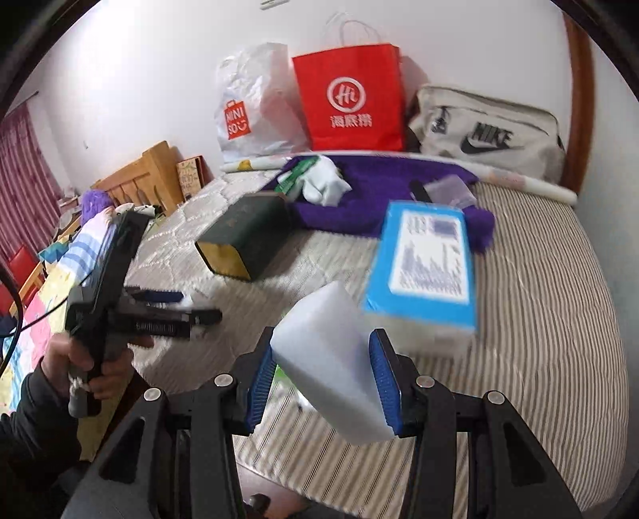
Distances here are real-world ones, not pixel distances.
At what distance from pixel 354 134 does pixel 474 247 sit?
0.39 metres

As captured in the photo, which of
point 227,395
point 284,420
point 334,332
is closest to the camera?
point 227,395

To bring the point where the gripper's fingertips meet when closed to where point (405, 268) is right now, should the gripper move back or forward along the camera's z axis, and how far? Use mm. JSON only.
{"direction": "forward", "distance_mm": 66}

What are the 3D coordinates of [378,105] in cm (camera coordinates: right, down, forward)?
(11.5, -35.6, 43.3)

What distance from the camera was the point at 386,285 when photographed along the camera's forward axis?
7.39 inches

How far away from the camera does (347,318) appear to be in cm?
11.2

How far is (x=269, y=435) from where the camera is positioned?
171 mm

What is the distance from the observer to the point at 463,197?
0.29 m

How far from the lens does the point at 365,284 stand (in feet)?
0.89

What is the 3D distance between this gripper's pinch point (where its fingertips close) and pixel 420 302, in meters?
0.08

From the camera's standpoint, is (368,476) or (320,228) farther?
(320,228)

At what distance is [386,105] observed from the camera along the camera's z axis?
42.7 cm

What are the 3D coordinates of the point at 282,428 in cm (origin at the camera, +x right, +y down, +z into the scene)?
(-3.6, 13.2, 17.5)

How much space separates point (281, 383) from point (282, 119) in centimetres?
56.6

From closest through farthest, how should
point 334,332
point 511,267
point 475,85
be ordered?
point 334,332, point 511,267, point 475,85

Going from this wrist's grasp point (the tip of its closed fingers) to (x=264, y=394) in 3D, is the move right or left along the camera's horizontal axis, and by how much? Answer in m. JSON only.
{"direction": "left", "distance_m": 0.023}

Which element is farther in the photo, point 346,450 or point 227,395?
point 346,450

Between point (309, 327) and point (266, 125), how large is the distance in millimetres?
564

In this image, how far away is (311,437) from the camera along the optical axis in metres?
0.17

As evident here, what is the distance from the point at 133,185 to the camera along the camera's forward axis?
1016mm

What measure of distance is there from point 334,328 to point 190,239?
0.41m

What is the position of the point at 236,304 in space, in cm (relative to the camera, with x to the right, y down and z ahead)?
(-10.5, 4.0, 28.0)

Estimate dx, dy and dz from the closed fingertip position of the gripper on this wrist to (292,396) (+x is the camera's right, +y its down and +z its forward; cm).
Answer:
(-2.9, 7.3, 6.5)

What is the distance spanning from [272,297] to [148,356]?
185 mm

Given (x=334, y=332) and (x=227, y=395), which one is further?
(x=334, y=332)

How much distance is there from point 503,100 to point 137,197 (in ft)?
5.43

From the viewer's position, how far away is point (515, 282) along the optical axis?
0.23 meters
